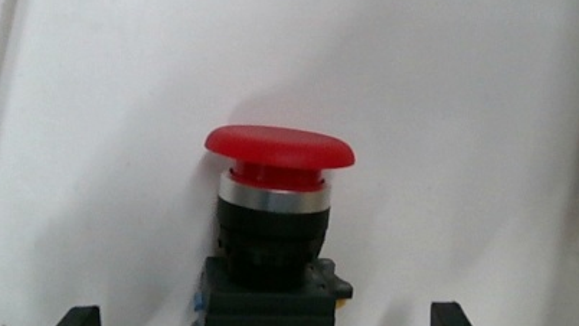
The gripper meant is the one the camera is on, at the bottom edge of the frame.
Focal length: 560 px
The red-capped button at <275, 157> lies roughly 6.0cm from the fingertips.
